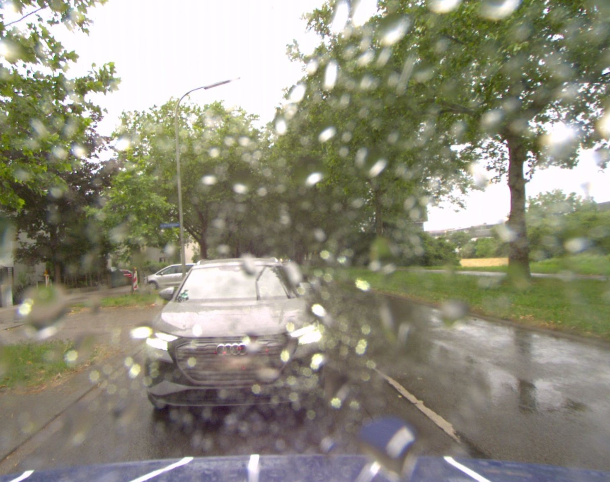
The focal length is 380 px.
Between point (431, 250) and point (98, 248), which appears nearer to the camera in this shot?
point (98, 248)

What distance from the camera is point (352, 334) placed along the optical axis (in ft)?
27.4

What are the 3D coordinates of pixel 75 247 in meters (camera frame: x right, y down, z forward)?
(-14.63, 0.37, 22.10)

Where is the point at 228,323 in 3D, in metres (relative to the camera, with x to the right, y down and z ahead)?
(-0.81, 0.85, 3.75)

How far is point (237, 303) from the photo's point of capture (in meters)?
6.32

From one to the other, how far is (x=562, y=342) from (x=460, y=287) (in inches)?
331

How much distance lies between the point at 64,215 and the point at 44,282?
6541mm

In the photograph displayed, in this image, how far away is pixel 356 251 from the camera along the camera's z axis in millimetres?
64642

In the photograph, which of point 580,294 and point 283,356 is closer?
point 283,356

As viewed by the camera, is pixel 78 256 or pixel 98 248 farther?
pixel 98 248

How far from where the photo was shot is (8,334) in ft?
29.9

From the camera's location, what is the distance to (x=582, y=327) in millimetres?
7733

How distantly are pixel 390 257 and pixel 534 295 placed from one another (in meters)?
42.2

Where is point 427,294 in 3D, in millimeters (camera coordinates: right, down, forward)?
(4348, 2011, 14454)

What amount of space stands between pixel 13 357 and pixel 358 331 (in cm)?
682

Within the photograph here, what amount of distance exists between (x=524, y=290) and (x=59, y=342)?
533 inches

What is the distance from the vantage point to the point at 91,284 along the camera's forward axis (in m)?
24.4

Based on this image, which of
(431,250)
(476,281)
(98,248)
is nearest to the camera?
(476,281)

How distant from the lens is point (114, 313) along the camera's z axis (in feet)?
41.9

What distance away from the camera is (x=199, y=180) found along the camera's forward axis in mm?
27542

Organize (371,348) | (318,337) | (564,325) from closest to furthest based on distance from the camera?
(318,337) → (371,348) → (564,325)

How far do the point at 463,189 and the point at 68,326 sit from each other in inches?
1068

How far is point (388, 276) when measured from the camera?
23.8m
